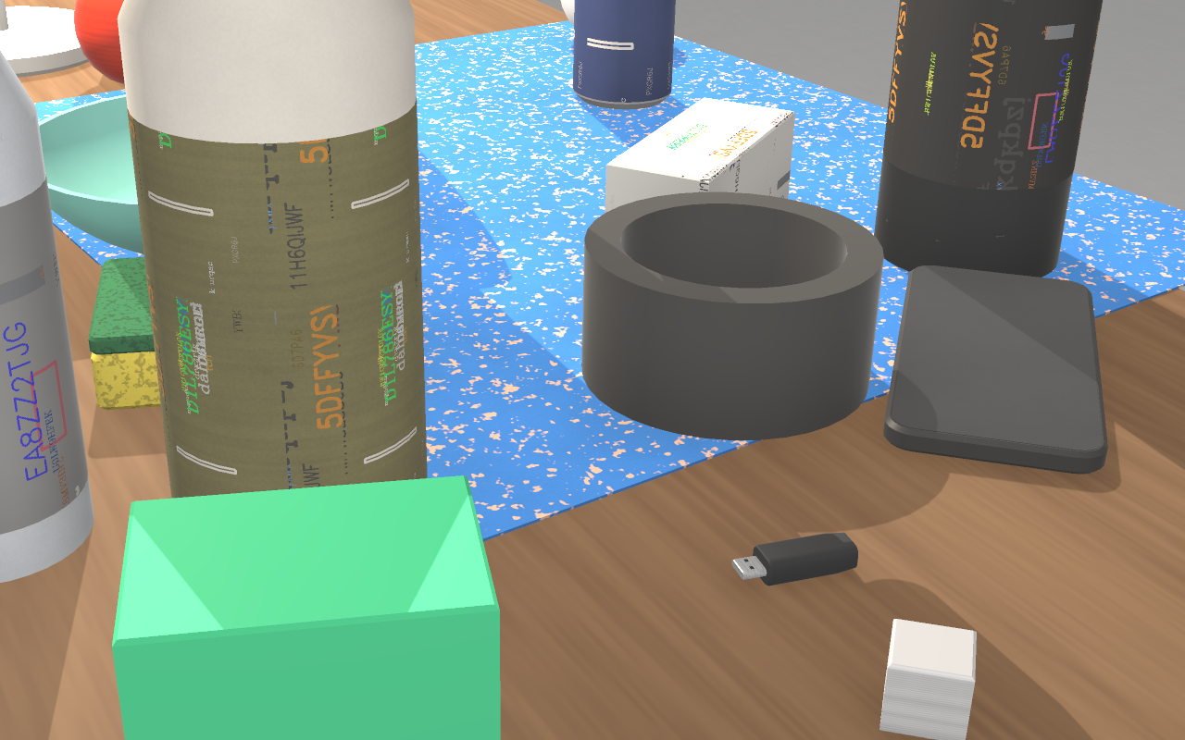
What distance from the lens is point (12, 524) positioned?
0.413 m

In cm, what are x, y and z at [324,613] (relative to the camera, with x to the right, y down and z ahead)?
(-4.8, 4.4, 27.8)

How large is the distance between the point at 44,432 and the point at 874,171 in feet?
1.451

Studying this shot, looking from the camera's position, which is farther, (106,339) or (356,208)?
(106,339)

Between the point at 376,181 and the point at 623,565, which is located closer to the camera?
the point at 376,181

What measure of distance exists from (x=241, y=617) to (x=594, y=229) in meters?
0.275

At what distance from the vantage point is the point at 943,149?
0.597m

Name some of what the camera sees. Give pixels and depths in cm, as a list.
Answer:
- plug (799, 559): 42.3 cm
- block (929, 681): 36.1 cm

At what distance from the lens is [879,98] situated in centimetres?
408.5

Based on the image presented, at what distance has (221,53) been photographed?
34.0 centimetres

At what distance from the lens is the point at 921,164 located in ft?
1.988

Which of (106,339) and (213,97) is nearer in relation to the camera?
(213,97)

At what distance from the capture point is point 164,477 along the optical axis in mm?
469

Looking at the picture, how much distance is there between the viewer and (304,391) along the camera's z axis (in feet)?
1.242

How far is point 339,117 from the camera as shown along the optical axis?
353mm

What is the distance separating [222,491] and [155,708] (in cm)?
12.2

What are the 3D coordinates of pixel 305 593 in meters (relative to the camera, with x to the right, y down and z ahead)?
(-0.052, 0.041, 0.283)

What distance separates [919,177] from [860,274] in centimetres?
12.7
